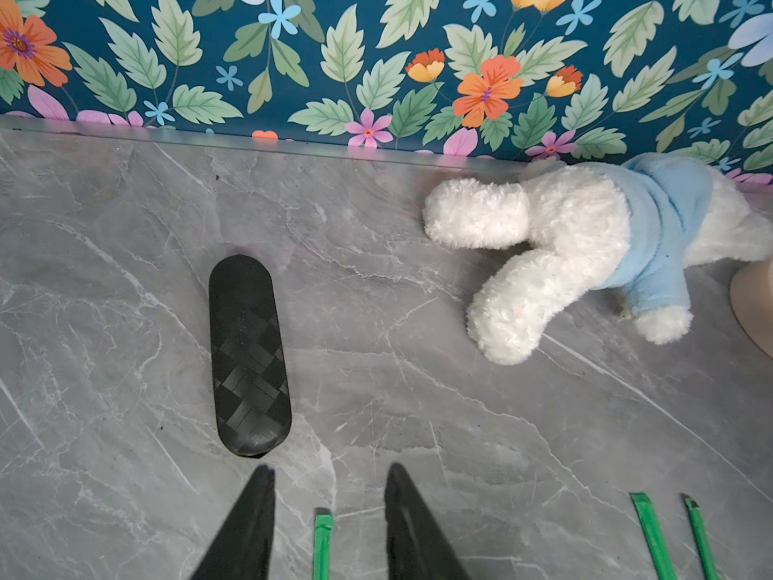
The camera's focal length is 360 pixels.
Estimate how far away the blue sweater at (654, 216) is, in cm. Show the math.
Actual size ≈ 13.5 cm
Opposite edges: (654, 153), (656, 308)
Size in the image = √((656 - 654)² + (308 - 153)²) = 155 px
Depth = focal length × actual size / size in the image = 360 × 13.5 / 155 = 31.4 cm
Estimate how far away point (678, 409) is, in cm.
36.0
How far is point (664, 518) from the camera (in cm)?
31.7
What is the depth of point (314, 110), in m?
0.415
